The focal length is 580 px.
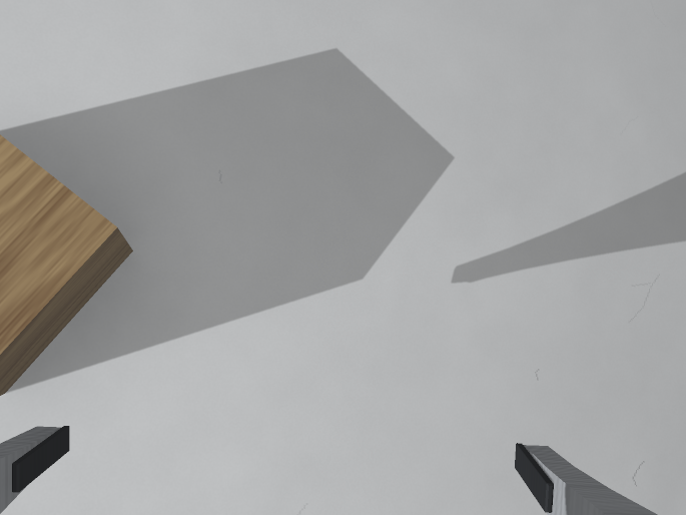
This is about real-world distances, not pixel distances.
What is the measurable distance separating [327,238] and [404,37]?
0.089 meters

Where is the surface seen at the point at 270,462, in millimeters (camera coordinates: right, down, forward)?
(-25, 72, 205)

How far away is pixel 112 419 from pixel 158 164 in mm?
87

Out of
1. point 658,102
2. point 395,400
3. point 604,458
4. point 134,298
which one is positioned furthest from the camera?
point 658,102

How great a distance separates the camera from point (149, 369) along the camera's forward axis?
0.643 ft

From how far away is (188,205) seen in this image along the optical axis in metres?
0.204

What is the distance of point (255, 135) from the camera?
0.213m

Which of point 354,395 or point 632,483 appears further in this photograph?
point 632,483

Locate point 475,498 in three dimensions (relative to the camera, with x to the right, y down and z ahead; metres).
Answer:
(0.051, 0.094, 0.225)

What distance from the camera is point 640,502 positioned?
0.246 metres

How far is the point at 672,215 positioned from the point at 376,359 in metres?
0.157

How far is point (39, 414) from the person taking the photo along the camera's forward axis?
0.609 feet

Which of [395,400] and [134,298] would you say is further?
[395,400]

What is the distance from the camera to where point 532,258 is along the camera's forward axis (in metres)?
0.242

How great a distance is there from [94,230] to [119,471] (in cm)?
9.3

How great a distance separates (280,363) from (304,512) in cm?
5.4

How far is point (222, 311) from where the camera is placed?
204 mm

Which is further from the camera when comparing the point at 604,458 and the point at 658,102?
the point at 658,102

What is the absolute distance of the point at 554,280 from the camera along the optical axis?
0.244 m

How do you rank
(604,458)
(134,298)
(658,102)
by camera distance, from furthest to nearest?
(658,102) → (604,458) → (134,298)

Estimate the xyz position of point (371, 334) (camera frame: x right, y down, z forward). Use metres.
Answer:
(0.011, 0.029, 0.219)

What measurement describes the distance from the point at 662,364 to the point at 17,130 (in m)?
0.272

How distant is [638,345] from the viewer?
0.253 metres
